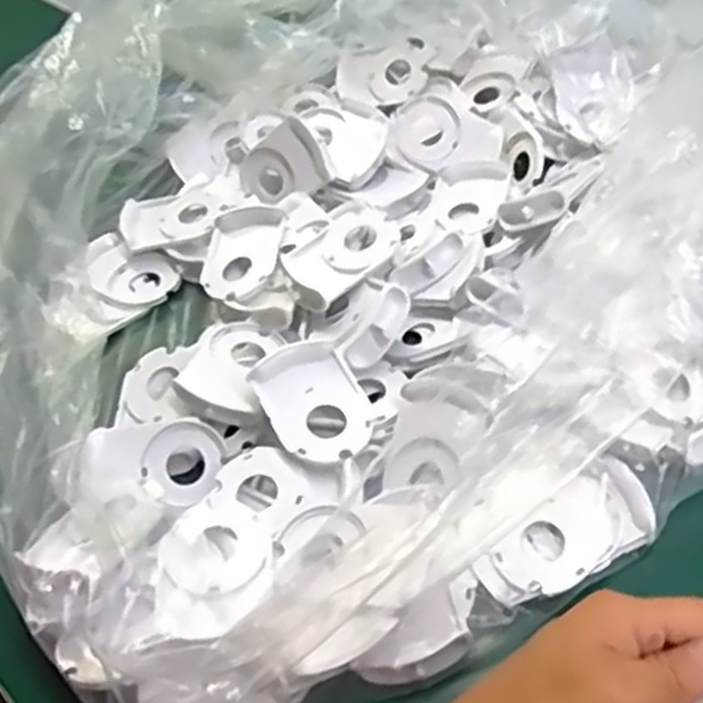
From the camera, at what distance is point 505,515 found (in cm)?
41.2

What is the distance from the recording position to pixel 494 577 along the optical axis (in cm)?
43.1

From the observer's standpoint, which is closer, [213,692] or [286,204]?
[213,692]

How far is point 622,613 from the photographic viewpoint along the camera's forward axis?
1.135 feet

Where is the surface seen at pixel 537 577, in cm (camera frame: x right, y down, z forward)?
(9.6, 11.7, 42.9)

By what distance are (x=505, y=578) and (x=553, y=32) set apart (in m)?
0.43

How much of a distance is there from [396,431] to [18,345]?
0.25m

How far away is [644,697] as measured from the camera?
32.0cm

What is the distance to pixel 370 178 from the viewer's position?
65.8 centimetres

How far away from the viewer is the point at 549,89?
26.22 inches

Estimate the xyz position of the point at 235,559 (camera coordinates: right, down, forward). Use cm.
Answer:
(-6.0, 10.9, 44.5)

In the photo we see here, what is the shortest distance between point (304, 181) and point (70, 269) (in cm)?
18.5

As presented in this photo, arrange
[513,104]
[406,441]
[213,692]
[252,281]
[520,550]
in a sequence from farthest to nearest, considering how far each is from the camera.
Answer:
[513,104] → [252,281] → [406,441] → [520,550] → [213,692]

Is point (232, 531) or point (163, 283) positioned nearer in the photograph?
point (232, 531)

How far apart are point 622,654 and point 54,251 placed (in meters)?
0.46

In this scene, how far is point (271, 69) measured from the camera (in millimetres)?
724

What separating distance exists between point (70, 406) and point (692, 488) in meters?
0.36

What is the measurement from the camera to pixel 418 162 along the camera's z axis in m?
0.68

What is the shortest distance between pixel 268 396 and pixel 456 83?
0.37 meters

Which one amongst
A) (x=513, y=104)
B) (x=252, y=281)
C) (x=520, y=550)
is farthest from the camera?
(x=513, y=104)

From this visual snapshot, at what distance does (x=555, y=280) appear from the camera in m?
0.50

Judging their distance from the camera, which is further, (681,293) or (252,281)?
(252,281)

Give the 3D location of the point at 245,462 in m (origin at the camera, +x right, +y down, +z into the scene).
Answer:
(-0.062, 0.065, 0.500)
